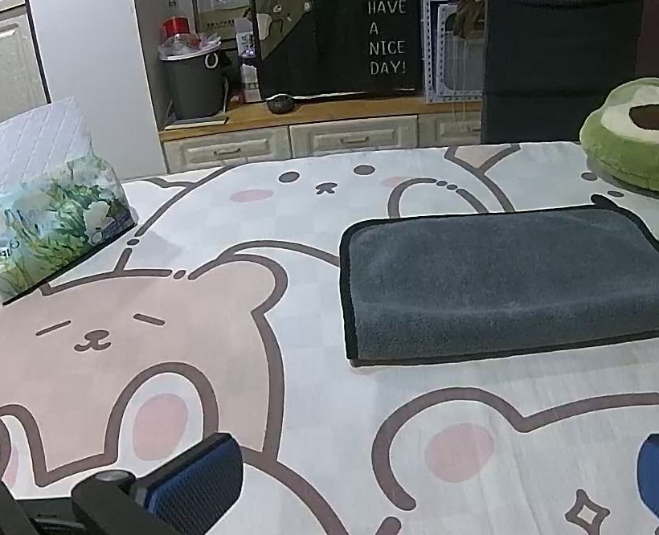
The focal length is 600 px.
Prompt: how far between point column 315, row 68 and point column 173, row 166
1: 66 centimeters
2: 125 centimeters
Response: 1: 66 centimeters

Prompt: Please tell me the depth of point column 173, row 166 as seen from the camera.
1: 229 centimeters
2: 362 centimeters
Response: 1: 229 centimeters

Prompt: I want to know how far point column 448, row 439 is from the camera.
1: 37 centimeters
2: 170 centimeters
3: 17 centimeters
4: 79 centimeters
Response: 1: 37 centimeters

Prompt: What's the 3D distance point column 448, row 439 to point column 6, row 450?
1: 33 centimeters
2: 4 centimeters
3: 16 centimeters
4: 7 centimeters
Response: 1: 33 centimeters

